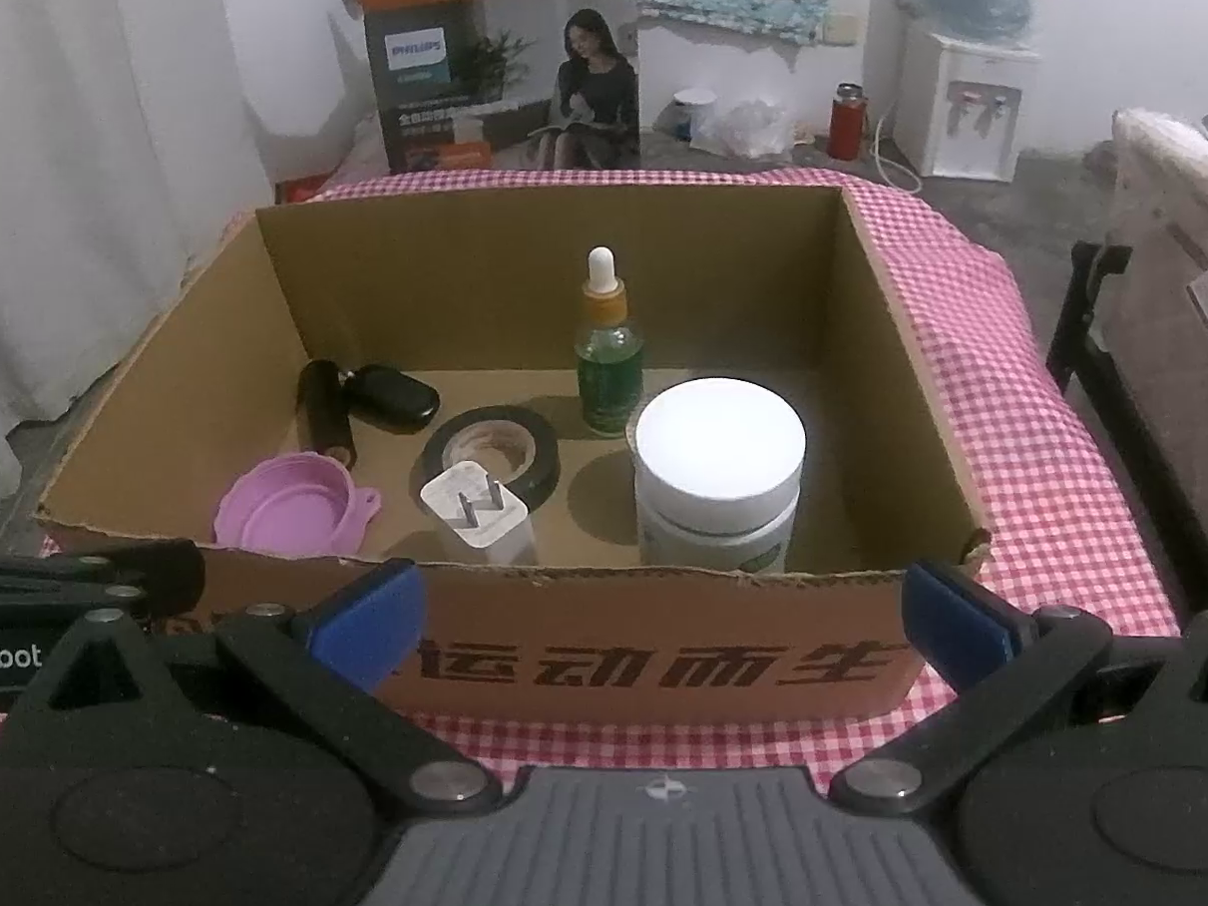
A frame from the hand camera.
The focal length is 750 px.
Would cropping away the right half of this picture keep the part of the pink checked cloth seen at (x=1068, y=542) in view? No.
To look directly at the pink checked cloth seen at (x=1068, y=542), should a person facing the camera head-on turn right or left? Left.
